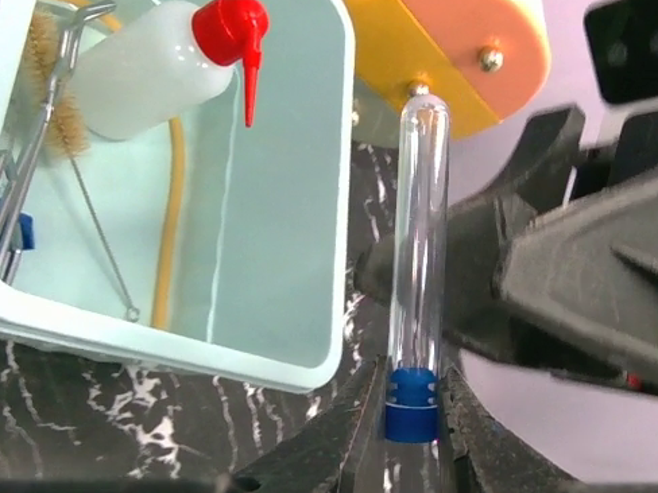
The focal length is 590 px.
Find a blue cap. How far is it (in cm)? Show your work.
Location: (410, 403)
Edges: (411, 368), (411, 442)
Size in the image = 442 - 368 = 74 px
Real size ≈ 1.7 cm
Depth = focal length × real size / size in the image = 590 × 1.7 / 74 = 13.6 cm
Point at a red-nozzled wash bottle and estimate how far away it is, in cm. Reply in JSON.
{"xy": [157, 69], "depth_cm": 34.3}
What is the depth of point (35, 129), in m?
0.32
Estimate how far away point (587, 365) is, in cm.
18.5
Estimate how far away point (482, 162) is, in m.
0.80
